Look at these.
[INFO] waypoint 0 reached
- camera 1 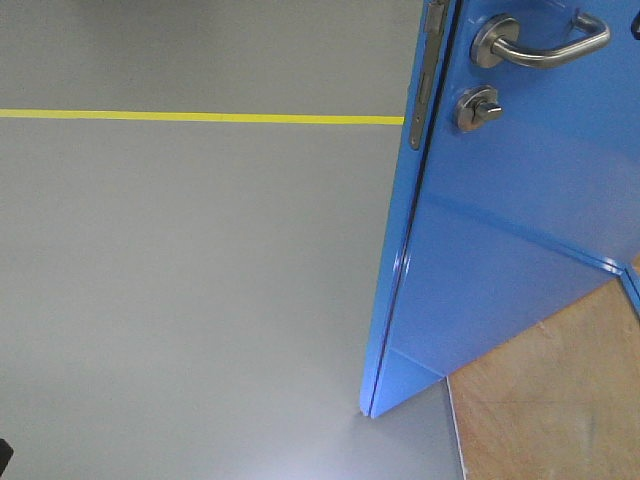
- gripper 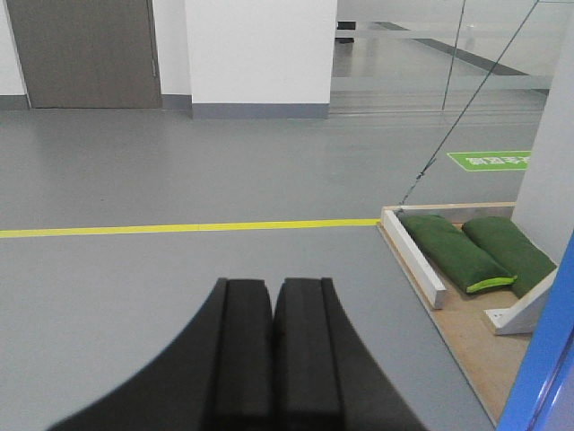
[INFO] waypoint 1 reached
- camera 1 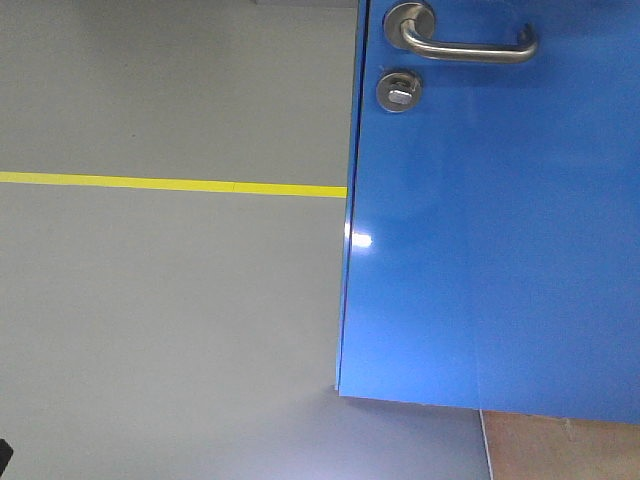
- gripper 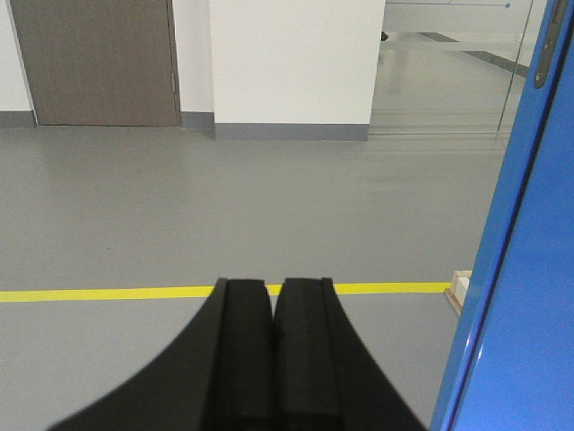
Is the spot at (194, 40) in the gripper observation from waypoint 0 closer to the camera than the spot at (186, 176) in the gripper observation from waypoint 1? no
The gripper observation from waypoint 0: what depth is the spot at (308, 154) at approx. 2.54m
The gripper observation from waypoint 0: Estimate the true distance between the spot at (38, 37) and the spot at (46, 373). approx. 2.58m
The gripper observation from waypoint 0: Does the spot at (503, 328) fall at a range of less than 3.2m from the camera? yes
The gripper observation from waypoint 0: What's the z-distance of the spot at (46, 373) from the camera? approx. 1.19m
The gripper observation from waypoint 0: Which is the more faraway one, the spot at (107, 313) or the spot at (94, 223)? the spot at (94, 223)
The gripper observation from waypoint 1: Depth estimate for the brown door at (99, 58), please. approx. 2.79m
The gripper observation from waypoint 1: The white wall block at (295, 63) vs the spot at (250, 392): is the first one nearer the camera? no
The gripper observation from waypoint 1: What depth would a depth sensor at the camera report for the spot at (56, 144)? approx. 2.71m
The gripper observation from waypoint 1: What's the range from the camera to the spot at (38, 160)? approx. 2.49m
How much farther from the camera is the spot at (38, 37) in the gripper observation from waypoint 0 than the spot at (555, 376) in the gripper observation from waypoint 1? 2.37m
